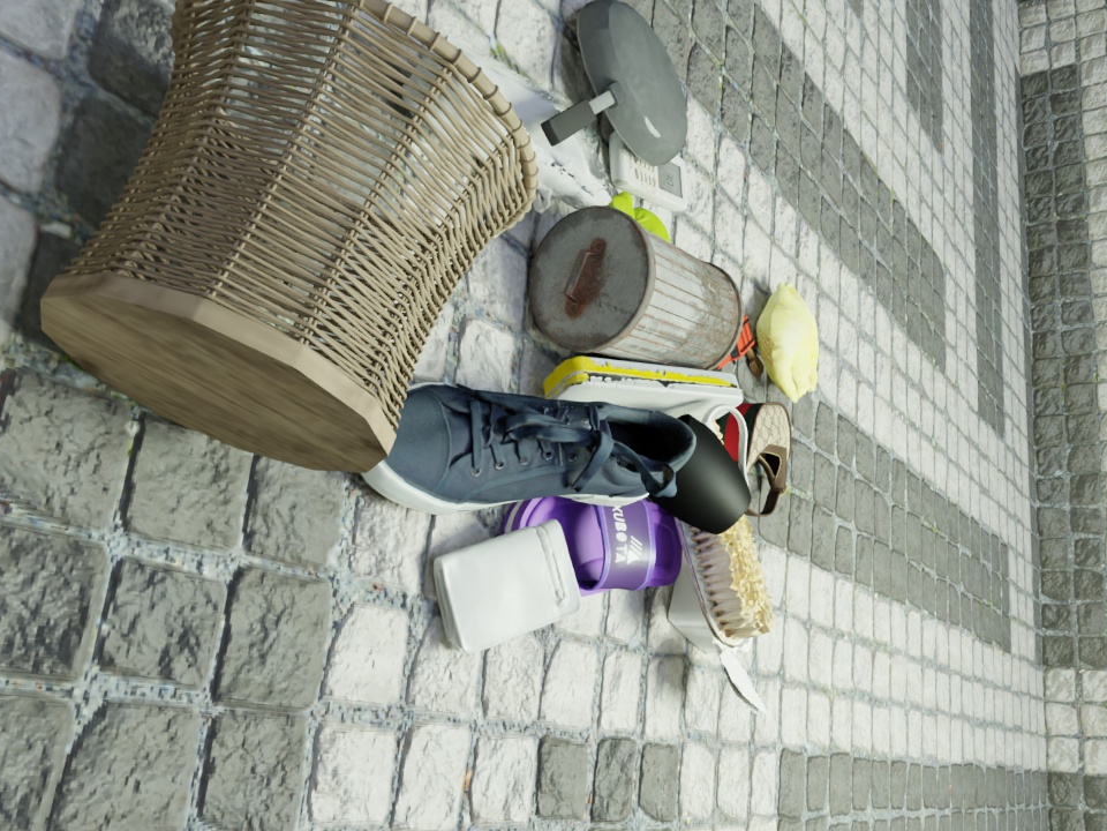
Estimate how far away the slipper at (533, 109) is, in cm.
91.1
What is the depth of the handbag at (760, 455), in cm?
128.1
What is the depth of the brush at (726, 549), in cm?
109.1
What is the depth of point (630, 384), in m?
0.988
